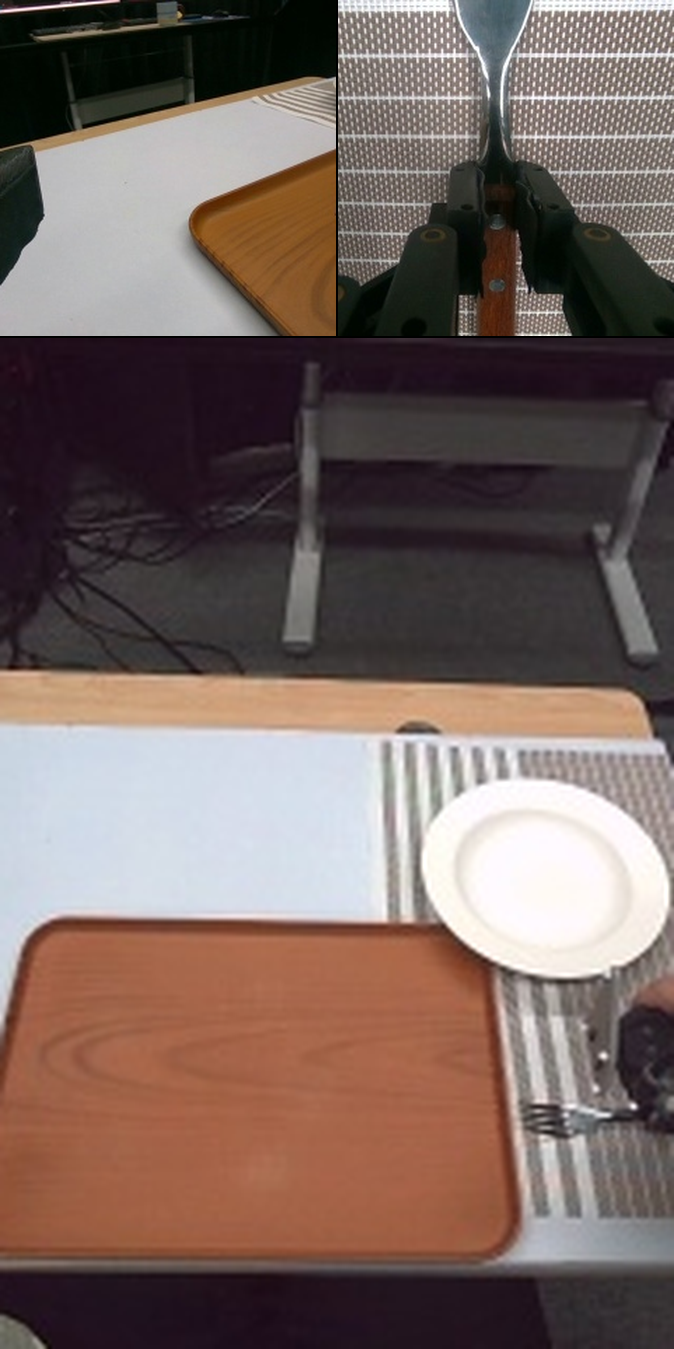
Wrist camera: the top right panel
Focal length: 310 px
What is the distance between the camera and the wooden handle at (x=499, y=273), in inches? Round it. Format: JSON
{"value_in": 4}

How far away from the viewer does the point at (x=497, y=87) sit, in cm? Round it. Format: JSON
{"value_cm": 8}

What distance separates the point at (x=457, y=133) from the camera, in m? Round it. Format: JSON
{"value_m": 0.10}

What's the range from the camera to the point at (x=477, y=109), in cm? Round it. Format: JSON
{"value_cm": 10}

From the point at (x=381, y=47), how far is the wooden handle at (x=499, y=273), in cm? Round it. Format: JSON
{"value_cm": 8}

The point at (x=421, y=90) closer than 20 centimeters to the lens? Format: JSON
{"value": true}

